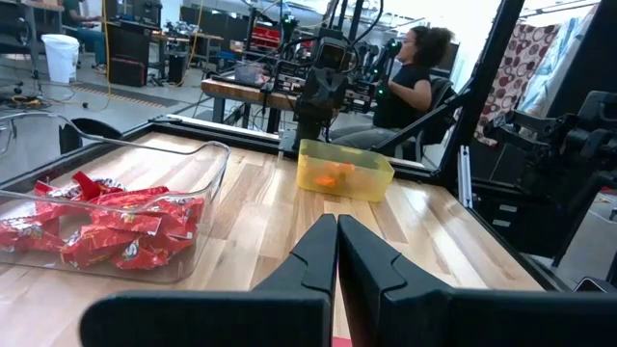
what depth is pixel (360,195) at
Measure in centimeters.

Estimated at 60.4 centimeters.

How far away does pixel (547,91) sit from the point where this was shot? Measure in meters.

Roughly 2.380 meters from the viewpoint.

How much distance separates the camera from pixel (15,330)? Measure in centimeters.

24.1 centimeters, roughly.

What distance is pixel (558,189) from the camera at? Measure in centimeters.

That's 77.6 centimeters.

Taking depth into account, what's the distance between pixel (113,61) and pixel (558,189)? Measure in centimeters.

Close to 575.3 centimeters.

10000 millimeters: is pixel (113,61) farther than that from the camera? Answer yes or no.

no

